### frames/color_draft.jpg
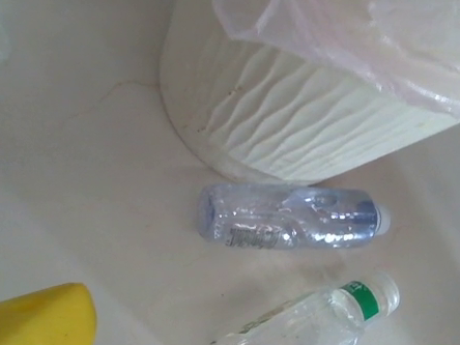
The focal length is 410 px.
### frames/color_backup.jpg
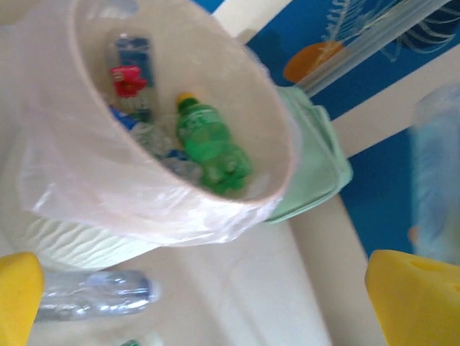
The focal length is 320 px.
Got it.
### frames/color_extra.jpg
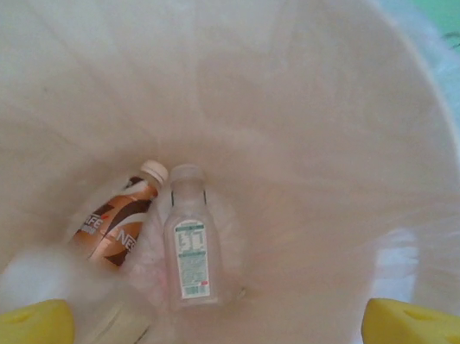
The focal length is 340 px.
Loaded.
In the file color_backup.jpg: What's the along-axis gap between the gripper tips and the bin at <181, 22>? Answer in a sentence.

Along the tool axis, the bin at <181, 22> sits beyond the tool tip by 0.349 metres.

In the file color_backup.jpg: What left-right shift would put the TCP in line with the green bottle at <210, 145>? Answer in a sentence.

For the fingers to line up with the green bottle at <210, 145>, the hand should shift 0.011 metres to the right.

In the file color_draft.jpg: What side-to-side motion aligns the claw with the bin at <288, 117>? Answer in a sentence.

The side-to-side move that centers the gripper on the bin at <288, 117> is 0.004 metres to the right.

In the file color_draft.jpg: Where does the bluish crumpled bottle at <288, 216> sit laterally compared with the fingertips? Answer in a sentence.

The TCP must translate sideways to align with the bluish crumpled bottle at <288, 216>, by 0.005 metres to the right.

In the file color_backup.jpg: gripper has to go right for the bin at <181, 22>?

No.

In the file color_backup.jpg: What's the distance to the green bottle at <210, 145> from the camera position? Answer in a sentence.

The distance between the camera and the green bottle at <210, 145> comes out to 0.370 metres.

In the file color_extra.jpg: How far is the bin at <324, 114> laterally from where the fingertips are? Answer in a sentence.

Seen from the wrist camera, the bin at <324, 114> is offset from the fingertips by 0.065 metres to the right.

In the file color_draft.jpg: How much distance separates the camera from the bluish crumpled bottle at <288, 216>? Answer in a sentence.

The distance between the camera and the bluish crumpled bottle at <288, 216> comes out to 0.337 metres.

